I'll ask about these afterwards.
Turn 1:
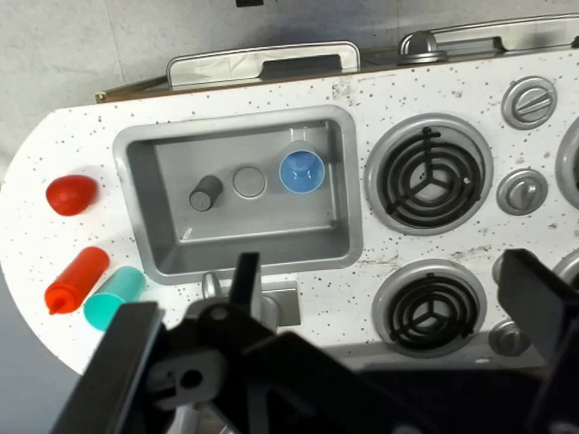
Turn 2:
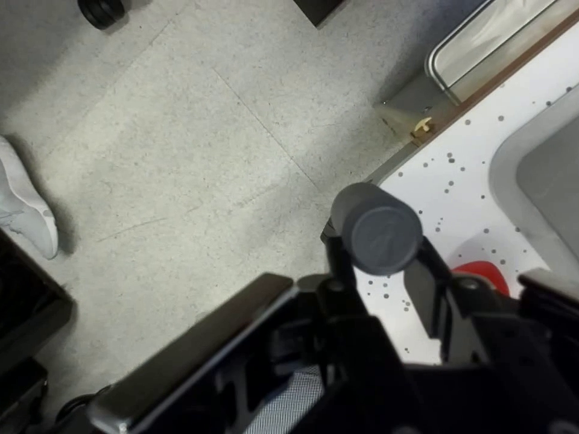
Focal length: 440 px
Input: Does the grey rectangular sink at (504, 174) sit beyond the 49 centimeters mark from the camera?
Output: Nope
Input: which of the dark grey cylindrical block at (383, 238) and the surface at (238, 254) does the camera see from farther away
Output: The surface at (238, 254)
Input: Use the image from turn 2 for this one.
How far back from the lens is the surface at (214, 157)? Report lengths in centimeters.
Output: 84 centimeters
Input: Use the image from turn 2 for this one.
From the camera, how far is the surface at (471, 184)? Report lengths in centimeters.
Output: 25 centimeters
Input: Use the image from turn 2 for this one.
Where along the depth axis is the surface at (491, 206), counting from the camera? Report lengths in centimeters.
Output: 26 centimeters
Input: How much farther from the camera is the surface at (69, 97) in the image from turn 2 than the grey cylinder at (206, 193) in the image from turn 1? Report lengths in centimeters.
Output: 37 centimeters
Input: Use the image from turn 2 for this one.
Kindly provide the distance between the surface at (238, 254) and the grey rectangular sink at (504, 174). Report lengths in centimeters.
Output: 68 centimeters
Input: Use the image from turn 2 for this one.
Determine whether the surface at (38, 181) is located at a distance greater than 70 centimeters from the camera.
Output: Yep
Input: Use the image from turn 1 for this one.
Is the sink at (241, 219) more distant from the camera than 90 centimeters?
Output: Nope
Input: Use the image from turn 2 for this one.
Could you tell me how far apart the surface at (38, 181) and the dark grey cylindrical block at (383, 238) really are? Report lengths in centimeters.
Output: 94 centimeters
